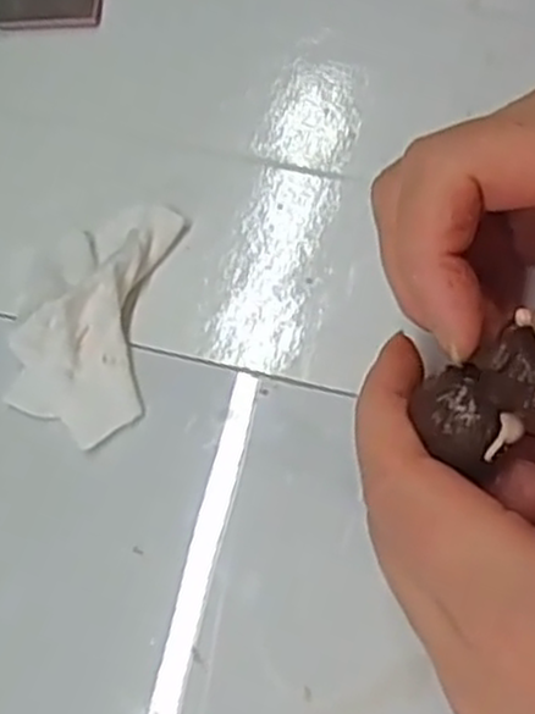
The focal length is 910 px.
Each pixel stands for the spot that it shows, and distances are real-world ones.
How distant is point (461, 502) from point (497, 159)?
7.2cm

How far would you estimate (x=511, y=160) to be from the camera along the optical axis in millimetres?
185

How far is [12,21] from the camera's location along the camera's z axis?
0.944 ft

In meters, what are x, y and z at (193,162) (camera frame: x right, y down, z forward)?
(-0.023, -0.060, 0.277)

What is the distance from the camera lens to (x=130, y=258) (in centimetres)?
26.0

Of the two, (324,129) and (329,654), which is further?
(324,129)

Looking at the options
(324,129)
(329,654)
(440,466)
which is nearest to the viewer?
(440,466)

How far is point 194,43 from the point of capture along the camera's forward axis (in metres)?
0.28

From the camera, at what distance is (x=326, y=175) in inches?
10.67

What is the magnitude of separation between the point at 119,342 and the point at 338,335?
2.45 inches

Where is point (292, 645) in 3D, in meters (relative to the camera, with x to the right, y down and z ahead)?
(0.007, 0.073, 0.250)

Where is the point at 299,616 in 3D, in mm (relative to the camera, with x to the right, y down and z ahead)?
(9, 66, 251)

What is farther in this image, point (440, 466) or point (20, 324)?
point (20, 324)

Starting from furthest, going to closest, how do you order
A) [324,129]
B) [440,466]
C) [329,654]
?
[324,129]
[329,654]
[440,466]

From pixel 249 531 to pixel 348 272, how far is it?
0.08m

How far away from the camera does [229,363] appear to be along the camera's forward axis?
0.27m

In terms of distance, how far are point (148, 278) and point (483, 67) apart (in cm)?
12.2

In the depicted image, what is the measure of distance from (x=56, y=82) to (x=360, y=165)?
0.10 meters

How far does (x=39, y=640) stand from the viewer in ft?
0.84

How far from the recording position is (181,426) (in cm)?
26.3

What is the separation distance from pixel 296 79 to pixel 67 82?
0.240 ft

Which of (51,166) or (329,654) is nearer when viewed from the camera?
(329,654)

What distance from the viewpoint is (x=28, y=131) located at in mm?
286
